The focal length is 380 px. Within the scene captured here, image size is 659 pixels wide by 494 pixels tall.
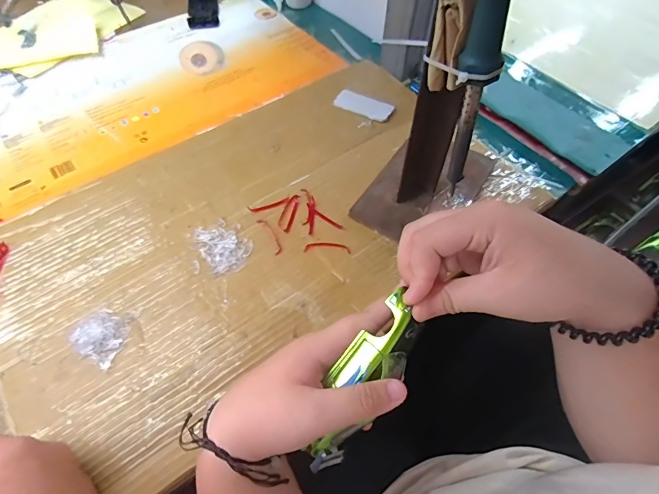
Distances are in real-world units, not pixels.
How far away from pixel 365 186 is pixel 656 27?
58.3cm

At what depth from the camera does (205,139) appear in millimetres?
457

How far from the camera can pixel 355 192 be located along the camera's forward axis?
41.5 centimetres

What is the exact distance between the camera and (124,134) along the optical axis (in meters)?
0.464

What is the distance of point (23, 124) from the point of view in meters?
0.475

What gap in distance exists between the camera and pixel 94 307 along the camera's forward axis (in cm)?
34.6

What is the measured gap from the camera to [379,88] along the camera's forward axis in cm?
51.6

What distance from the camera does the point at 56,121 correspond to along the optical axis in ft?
1.571

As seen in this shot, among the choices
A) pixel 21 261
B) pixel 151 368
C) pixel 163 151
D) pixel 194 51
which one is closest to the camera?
pixel 151 368

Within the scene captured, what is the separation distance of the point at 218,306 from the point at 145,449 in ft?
0.396

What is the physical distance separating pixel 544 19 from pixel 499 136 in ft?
0.953

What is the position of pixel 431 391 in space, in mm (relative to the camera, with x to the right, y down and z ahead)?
(116, 165, 438)

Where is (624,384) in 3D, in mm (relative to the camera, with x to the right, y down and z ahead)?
(217, 102, 284)

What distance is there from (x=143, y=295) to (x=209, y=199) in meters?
0.122

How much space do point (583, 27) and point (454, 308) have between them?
0.605m

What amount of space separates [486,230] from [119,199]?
1.215 ft

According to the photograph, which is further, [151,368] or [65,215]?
[65,215]

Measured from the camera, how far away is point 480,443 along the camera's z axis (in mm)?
418

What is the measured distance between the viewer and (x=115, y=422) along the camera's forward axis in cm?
29.7

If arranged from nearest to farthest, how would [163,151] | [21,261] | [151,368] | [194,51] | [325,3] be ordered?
[151,368] < [21,261] < [163,151] < [194,51] < [325,3]

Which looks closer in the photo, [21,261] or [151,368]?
[151,368]

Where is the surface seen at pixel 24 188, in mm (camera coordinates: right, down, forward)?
(-334, -64, 420)
